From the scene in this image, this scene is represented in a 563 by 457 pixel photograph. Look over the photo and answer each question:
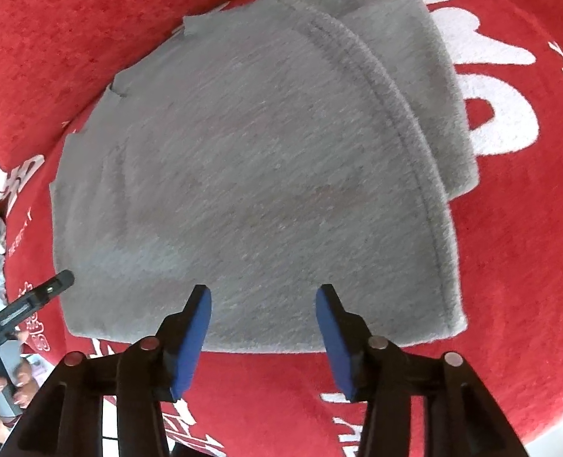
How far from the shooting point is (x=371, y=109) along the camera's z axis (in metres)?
0.14

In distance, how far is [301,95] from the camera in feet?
0.53

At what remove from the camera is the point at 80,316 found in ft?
0.83

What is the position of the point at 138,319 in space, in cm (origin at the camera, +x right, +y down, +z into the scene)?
(-13.2, 8.7, 21.4)

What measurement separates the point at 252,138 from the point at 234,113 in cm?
2.8

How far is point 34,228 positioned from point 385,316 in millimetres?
624

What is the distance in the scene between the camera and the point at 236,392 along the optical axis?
186 mm

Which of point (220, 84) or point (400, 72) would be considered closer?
point (400, 72)

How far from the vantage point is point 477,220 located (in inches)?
5.15

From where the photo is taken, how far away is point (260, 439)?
18.4 cm

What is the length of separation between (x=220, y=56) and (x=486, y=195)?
231 mm

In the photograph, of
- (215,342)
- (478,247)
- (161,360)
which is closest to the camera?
(161,360)

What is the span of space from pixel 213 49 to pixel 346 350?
0.821ft

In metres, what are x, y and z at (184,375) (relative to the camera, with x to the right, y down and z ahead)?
(-0.030, 0.048, 0.073)

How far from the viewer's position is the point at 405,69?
135 mm

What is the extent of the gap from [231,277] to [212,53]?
19.5cm

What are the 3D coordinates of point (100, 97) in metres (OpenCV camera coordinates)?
(-0.263, -0.193, 0.292)

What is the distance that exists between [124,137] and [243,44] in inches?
6.41

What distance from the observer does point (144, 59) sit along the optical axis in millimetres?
246

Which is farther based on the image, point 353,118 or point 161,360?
point 353,118

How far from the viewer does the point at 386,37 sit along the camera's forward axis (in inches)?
5.46

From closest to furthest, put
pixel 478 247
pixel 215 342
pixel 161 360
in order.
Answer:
pixel 161 360, pixel 478 247, pixel 215 342
